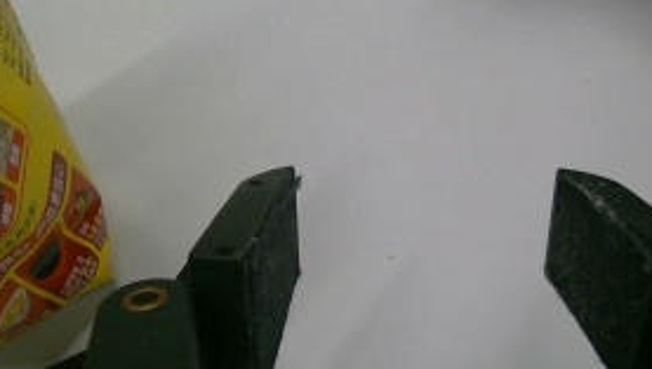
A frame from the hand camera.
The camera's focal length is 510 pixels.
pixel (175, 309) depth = 6.9 cm
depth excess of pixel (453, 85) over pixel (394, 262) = 5.0 cm
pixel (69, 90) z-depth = 21.8 cm
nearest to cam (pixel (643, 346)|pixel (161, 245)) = pixel (643, 346)
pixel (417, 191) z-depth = 21.1 cm
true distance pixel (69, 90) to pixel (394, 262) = 14.9 cm
